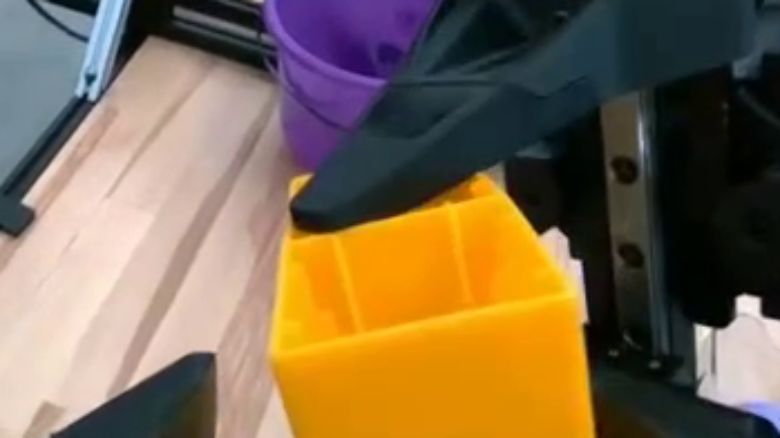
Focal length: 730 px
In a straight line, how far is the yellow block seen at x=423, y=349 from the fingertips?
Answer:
1.4 in from the fingertips.
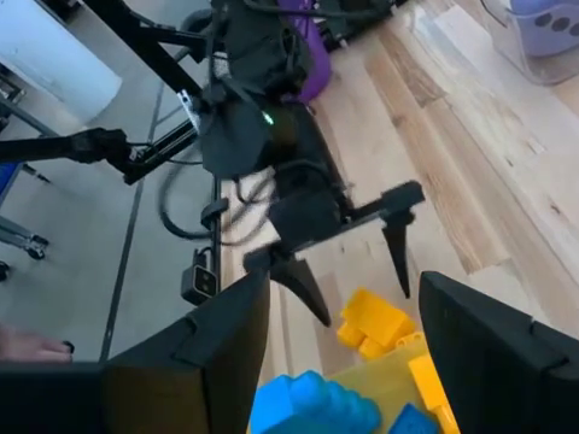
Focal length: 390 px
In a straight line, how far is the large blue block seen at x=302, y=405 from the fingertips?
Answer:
8.0 in from the fingertips.
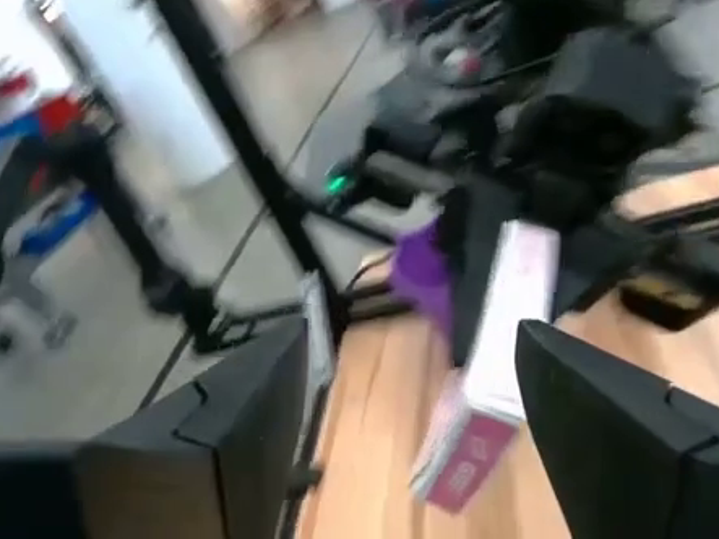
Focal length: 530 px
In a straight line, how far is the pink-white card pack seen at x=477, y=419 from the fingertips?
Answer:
2.1 in from the fingertips.
